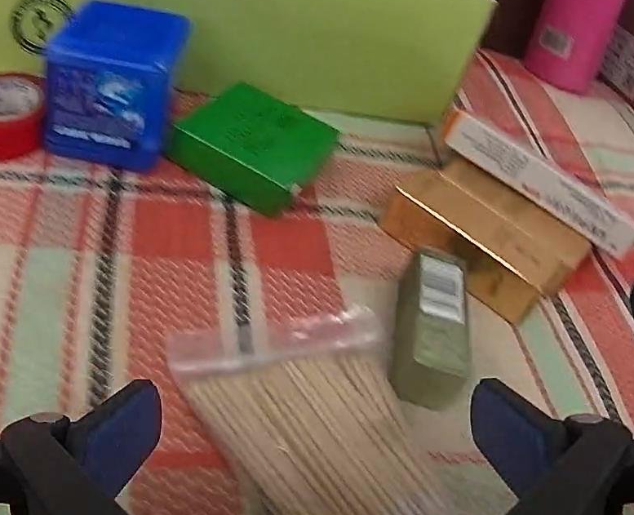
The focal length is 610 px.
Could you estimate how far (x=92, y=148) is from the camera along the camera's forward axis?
25.0 cm

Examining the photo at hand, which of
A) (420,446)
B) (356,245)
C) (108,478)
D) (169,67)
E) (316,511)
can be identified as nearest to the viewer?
(108,478)

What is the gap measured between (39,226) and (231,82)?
0.14 m

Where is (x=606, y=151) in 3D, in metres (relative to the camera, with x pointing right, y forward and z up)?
(0.212, 0.404, 0.076)

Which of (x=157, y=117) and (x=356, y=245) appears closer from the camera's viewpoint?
(x=157, y=117)

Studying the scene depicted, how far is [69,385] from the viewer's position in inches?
7.08

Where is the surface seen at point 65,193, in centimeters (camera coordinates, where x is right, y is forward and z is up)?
(-10.6, 24.0, 2.6)

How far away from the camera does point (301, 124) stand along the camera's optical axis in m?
0.29

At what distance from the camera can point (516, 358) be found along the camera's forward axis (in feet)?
0.81

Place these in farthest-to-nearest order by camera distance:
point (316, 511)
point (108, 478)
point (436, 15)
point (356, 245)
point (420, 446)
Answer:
point (436, 15)
point (356, 245)
point (420, 446)
point (316, 511)
point (108, 478)

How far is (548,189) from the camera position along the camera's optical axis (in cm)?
28.7

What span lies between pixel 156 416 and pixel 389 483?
3.47 inches

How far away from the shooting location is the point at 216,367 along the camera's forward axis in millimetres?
202

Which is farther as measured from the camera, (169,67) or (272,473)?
(169,67)

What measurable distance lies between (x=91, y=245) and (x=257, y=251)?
0.07m

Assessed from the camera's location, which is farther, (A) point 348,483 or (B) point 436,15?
(B) point 436,15

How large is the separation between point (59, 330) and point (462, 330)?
143 millimetres

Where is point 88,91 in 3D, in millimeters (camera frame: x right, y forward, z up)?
(-93, 229, 67)

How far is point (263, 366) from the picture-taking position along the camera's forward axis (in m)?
0.21

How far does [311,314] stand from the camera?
231 mm

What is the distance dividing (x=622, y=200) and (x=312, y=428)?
11.14 inches

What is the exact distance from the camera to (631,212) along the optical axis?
36.0 cm

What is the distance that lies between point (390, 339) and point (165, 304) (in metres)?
0.09
